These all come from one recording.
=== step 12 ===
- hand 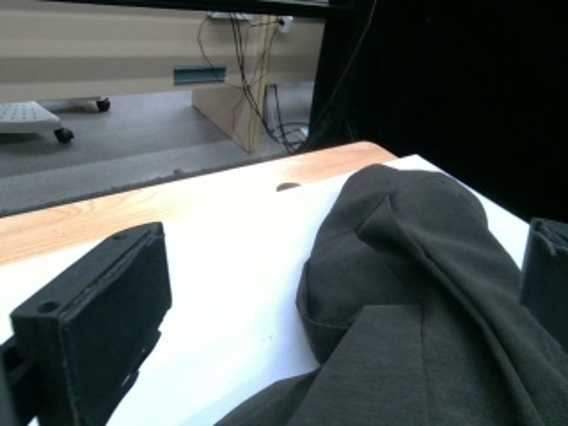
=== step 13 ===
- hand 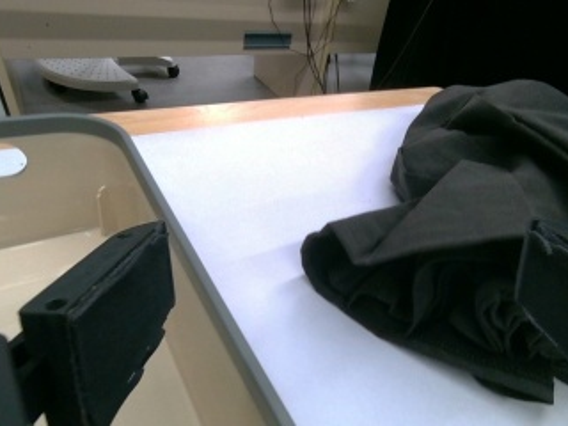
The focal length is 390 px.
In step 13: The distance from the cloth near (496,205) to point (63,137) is 0.27 m.
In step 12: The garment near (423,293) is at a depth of 0.28 m.
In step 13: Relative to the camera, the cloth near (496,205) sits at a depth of 0.23 m.
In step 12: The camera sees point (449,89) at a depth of 1.25 m.
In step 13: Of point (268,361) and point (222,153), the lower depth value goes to point (268,361).
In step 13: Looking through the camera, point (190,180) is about 0.36 m away.
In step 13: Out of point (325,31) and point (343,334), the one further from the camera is point (325,31).
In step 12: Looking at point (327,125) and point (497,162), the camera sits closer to point (497,162).
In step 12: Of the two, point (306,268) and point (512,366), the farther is point (306,268).
